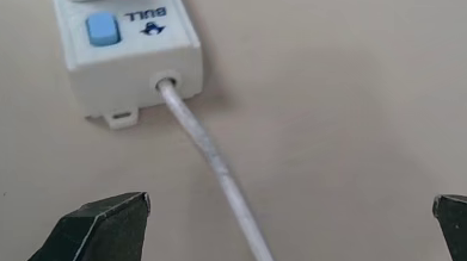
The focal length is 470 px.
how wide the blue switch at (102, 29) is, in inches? About 0.5 in.
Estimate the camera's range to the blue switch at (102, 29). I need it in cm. Approximately 19.8 cm.
